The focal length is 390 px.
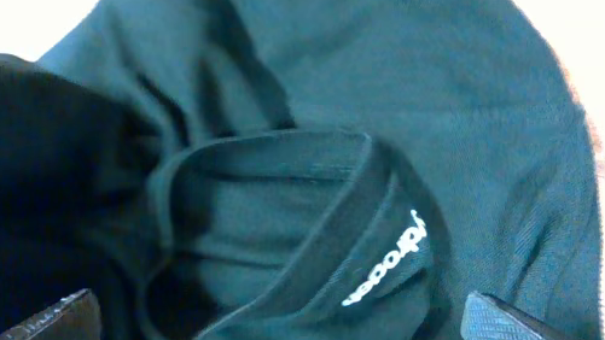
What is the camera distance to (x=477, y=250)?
0.15m

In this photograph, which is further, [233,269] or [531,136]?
[233,269]

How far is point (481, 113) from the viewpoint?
6.13 inches

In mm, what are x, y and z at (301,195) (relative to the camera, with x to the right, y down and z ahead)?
(-1, 11, 172)

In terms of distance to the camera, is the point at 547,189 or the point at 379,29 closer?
the point at 547,189

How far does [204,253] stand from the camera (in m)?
0.18

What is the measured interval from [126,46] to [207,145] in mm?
79

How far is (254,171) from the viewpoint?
0.17m

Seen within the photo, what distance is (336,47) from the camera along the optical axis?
17.8 cm

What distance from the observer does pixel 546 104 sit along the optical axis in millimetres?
147

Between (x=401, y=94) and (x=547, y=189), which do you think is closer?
(x=547, y=189)

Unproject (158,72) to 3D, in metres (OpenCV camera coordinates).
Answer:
(-0.069, -0.047, 0.185)

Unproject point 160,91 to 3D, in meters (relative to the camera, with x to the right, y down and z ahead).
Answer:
(-0.070, -0.039, 0.190)

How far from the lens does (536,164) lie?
0.15m

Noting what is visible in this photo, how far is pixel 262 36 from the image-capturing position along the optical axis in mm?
188

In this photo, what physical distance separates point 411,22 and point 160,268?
0.514 feet

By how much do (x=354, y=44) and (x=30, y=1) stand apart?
25.2 cm

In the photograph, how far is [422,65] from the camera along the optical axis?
16.5 centimetres

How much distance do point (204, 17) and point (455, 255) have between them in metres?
0.15

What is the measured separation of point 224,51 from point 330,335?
12.9cm

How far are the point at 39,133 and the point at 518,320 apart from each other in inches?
6.99
